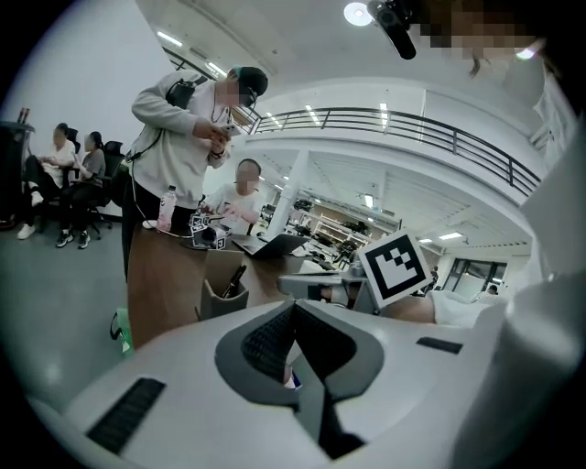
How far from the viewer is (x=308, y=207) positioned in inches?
106.62

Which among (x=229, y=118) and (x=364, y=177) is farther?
(x=364, y=177)

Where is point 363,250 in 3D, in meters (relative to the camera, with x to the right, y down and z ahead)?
(0.075, 0.017, 0.137)

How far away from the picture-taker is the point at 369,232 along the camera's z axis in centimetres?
215.2

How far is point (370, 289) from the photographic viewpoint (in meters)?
0.128

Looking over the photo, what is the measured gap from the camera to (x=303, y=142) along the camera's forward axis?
2630mm

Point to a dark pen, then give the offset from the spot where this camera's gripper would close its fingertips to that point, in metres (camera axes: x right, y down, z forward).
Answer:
(235, 280), offset (-0.137, 0.051, 0.179)

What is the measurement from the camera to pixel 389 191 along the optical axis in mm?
2984

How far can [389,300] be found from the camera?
11.2 centimetres

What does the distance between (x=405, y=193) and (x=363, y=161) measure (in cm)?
153.3

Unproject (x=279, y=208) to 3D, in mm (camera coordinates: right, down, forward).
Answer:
(-274, -534, 2777)

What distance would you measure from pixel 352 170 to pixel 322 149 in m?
1.050

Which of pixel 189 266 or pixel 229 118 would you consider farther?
pixel 229 118

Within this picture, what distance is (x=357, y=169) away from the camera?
9.198 feet

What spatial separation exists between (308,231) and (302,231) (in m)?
0.110

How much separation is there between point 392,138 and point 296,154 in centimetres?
204.2

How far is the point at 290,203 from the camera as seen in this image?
9.062ft
